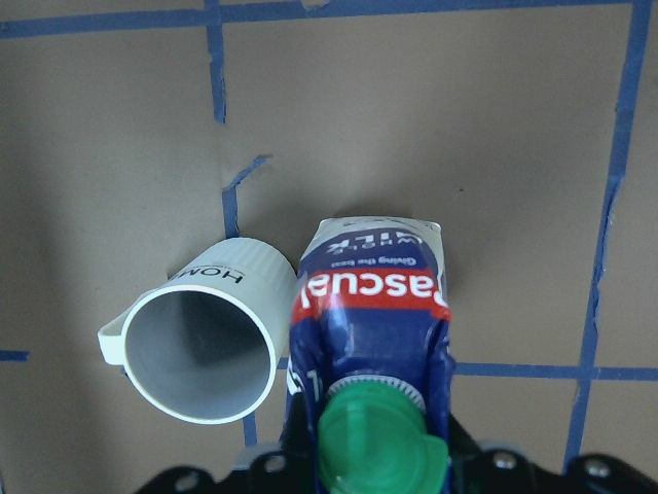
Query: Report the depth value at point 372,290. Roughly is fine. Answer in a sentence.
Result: From where the picture was taken, point 372,290 is about 14 centimetres away.
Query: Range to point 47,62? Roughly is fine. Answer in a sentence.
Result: Measured from the camera, point 47,62 is 31 centimetres away.
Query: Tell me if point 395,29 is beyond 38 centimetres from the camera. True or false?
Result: false
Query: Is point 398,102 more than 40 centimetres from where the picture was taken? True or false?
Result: false
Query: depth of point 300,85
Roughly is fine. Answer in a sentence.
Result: Point 300,85 sits 29 centimetres from the camera.
